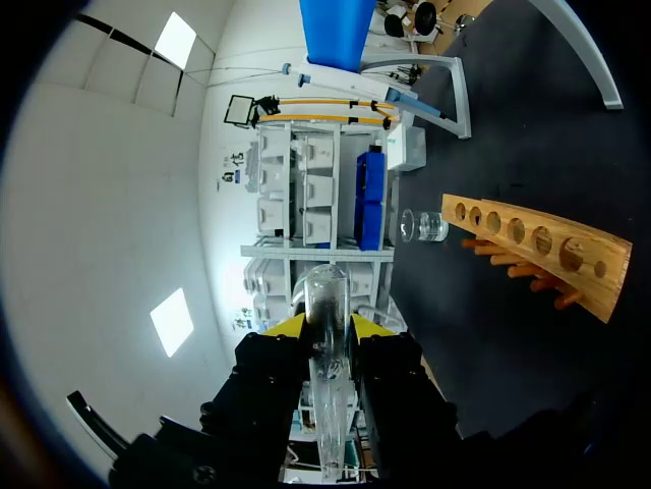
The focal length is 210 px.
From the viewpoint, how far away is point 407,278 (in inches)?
23.56

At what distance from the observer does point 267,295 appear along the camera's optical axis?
210.9 cm

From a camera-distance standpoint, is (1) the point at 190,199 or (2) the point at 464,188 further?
(1) the point at 190,199

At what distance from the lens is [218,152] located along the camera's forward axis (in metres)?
2.193

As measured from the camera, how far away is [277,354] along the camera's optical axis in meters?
0.135

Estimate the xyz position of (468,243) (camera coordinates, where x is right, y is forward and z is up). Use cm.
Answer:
(16.2, 21.4, -0.7)

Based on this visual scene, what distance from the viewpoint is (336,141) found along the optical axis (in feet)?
5.395

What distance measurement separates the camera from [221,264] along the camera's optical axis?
8.289 feet

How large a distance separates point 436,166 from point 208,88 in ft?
9.864

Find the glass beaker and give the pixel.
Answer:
(426, 225)

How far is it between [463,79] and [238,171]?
95.84 inches

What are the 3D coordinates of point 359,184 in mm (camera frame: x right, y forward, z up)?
(308, 2174, 547)

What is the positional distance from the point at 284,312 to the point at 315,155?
154.5 centimetres

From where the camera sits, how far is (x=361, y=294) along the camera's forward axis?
2028 mm

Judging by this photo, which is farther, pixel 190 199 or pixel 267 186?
pixel 190 199

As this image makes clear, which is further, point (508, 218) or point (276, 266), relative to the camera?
point (276, 266)

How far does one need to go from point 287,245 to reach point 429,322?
1.589 m

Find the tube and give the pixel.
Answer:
[328, 295]

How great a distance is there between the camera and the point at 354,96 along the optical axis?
6.636ft
